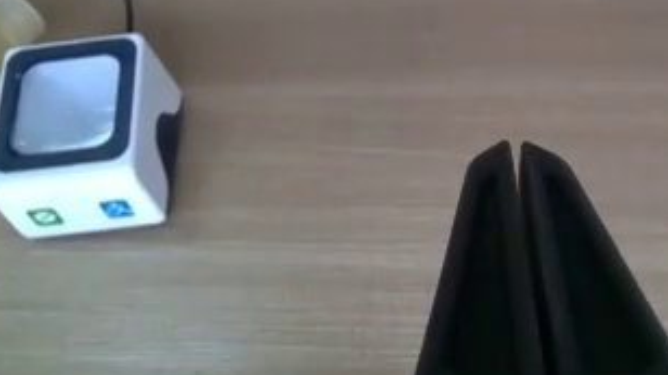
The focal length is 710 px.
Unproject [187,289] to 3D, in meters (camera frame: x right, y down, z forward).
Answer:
(-0.088, 0.064, 0.462)

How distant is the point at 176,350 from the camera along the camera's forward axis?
0.442 metres

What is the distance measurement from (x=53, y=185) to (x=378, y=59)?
0.234 metres

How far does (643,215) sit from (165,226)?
31.1 cm

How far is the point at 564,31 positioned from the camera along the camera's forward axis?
519 millimetres

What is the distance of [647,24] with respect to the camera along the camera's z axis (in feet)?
1.670

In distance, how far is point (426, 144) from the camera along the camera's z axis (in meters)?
0.487

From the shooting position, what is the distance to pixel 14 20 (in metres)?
0.566

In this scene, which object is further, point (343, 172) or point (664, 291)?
point (343, 172)

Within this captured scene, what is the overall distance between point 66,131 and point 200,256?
11.1 cm

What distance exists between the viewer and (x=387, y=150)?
1.609 feet

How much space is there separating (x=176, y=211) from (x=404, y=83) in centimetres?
18.1

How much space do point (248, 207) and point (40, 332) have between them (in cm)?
14.5

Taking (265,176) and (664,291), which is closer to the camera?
(664,291)

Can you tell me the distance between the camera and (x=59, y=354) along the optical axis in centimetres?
45.6

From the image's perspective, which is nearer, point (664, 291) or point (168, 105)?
point (664, 291)

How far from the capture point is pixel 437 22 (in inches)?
21.49

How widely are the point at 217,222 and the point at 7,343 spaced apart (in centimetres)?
14.2

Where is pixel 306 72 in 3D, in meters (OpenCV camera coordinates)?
(-0.017, -0.085, 0.541)

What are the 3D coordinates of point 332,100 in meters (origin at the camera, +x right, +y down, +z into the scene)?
(0.002, -0.062, 0.523)

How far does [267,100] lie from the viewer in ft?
1.751
